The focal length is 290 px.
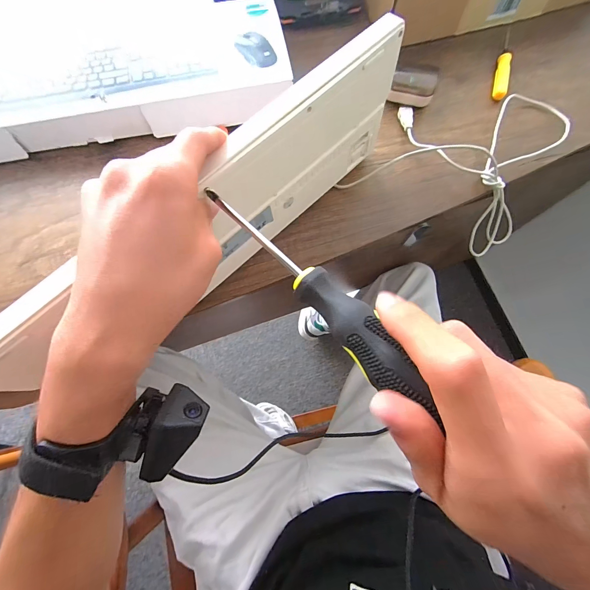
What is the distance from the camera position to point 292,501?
362 mm

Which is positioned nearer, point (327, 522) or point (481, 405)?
point (481, 405)

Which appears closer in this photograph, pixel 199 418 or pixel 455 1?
pixel 199 418

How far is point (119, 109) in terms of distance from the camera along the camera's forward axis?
35.2 centimetres

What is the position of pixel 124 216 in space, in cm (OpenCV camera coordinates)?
(-8.2, -3.8, 14.1)

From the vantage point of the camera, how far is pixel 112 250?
141 millimetres

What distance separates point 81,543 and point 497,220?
51.7 cm

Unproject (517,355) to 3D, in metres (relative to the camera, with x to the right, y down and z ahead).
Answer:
(0.842, 0.230, 1.113)

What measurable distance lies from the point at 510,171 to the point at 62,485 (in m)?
0.534

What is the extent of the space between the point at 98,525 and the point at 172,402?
4.07 inches

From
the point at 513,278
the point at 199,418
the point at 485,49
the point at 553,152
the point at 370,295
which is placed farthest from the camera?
the point at 513,278

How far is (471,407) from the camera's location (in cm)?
9.9

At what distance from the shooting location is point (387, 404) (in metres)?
0.115

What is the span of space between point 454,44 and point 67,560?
0.711m

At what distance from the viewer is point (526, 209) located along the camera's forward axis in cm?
79.6

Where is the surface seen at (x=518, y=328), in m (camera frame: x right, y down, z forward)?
(0.806, 0.121, 1.061)

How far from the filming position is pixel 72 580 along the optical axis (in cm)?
19.1

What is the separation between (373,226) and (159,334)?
272 mm

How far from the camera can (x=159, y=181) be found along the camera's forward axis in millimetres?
145

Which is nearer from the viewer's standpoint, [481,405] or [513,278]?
[481,405]

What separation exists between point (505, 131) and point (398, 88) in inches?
6.17

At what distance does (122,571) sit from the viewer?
12.09 inches

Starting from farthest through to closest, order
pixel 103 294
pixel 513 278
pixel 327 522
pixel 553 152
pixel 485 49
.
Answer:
1. pixel 513 278
2. pixel 485 49
3. pixel 553 152
4. pixel 327 522
5. pixel 103 294
